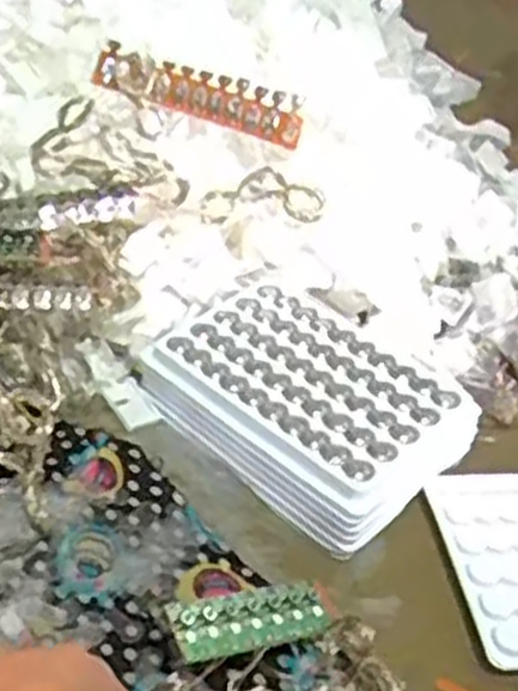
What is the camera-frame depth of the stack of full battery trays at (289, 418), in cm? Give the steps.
Edge pixels: (181, 322), (405, 508)
True size across the line of sight ≈ 13.7 cm
Apparent size = √((405 - 181)² + (508 - 322)²) = 291 px
Focal length ≈ 950 px
Distance from the camera = focal length · true size / apparent size = 950 · 13.7 / 291 = 44.7 cm
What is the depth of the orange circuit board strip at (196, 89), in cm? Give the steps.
Edge pixels: (98, 57), (302, 126)
True size across the line of sight ≈ 11.3 cm
Apparent size = √((302 - 98)² + (126 - 57)²) = 215 px
Distance from the camera = focal length · true size / apparent size = 950 · 11.3 / 215 = 49.9 cm
